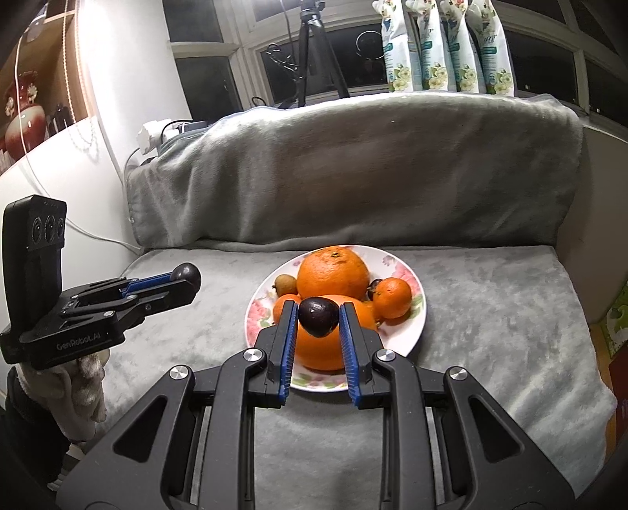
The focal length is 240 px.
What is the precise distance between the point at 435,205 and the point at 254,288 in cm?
25.7

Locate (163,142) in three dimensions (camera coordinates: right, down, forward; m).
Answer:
(-0.290, -0.198, 0.361)

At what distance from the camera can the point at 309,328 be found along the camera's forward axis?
0.121 m

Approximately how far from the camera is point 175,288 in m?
0.152

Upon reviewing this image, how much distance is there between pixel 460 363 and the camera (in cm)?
16.8

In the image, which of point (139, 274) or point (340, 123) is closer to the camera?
point (340, 123)

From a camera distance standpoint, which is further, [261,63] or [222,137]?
[261,63]

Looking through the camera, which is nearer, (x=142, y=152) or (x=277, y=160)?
(x=277, y=160)

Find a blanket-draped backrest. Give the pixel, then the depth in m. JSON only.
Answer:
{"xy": [353, 165], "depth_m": 0.271}

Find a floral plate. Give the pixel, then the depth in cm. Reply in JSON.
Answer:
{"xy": [409, 271], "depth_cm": 23.5}

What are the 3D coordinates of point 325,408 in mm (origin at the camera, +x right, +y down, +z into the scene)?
(8, 134, 169)

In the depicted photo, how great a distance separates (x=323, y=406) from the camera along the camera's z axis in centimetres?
17.1

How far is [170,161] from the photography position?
0.336 metres

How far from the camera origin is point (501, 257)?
0.797 ft

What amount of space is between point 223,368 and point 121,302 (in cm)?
10.4

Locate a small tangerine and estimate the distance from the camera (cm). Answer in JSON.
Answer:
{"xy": [391, 297], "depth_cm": 19.6}

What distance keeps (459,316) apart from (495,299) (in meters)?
0.050

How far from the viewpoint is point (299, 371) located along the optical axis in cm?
18.8

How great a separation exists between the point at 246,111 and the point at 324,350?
0.330 meters

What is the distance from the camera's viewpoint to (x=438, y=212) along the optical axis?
273 millimetres

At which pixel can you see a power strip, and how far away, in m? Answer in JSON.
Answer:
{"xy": [156, 135], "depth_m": 0.348}
